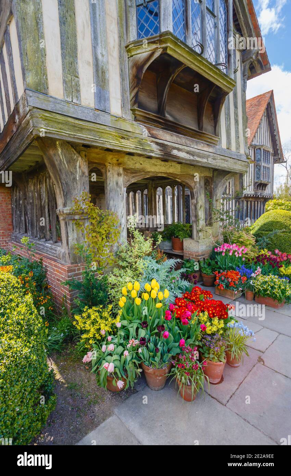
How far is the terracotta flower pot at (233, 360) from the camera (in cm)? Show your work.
Endpoints: (225, 353), (240, 363)
Actual span ≈ 23.4 cm
Apparent span = √((240 - 225)² + (363 - 353)²) = 18 px
Focal length ≈ 210 px
Depth = focal length · actual span / apparent span = 210 · 23.4 / 18 = 273.0 cm
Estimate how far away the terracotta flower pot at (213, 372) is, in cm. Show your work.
Endpoints: (213, 361), (213, 384)
Actual span ≈ 26.8 cm
Apparent span = 384 - 361 = 23 px
Depth = focal length · actual span / apparent span = 210 · 26.8 / 23 = 244.7 cm
